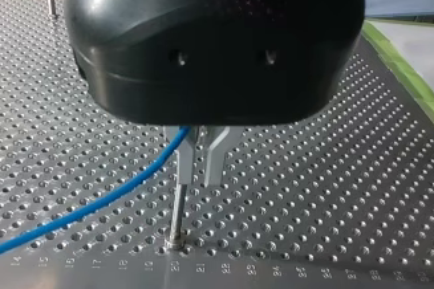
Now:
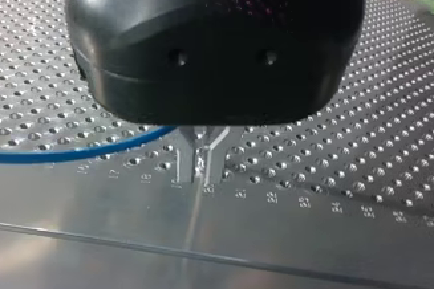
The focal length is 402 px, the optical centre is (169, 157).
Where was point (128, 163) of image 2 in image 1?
[106, 250]
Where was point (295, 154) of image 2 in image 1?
[244, 221]
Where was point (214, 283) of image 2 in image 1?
out of view
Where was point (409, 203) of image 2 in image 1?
[335, 257]
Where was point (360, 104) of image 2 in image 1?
[298, 158]
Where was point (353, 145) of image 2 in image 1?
[292, 203]
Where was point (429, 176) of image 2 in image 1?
[352, 228]
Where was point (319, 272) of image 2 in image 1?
out of view
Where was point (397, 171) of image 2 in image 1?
[326, 226]
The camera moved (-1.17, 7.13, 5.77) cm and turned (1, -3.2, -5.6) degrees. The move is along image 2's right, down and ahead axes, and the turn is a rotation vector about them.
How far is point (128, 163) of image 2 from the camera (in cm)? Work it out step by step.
Match in image 1: (106, 250)
Lens distortion: small
Without the rotation = (106, 250) rotated by (-1, 3.2, 5.6) degrees = (120, 251)
Disparity in y = 251 − 163 = 88 px
Pixels from centre = 251 − 157 = 94 px
Depth = (focal length × move down − pixels from centre × move ahead) / disparity = (402 × 7.13 − 94 × 5.77) / 88 = (2866.26 − 542.38) / 88 = 2323.88 / 88 = 26.4 cm
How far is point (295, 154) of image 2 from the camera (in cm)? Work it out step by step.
Match in image 1: (244, 221)
Lens distortion: small
Without the rotation = (244, 221) rotated by (-1, 3.2, 5.6) degrees = (261, 237)
Disparity in y = 237 − 154 = 83 px
Pixels from centre = 237 − 157 = 80 px
Depth = (focal length × move down − pixels from centre × move ahead) / disparity = (402 × 7.13 − 80 × 5.77) / 83 = (2866.26 − 461.6) / 83 = 2404.66 / 83 = 29.0 cm
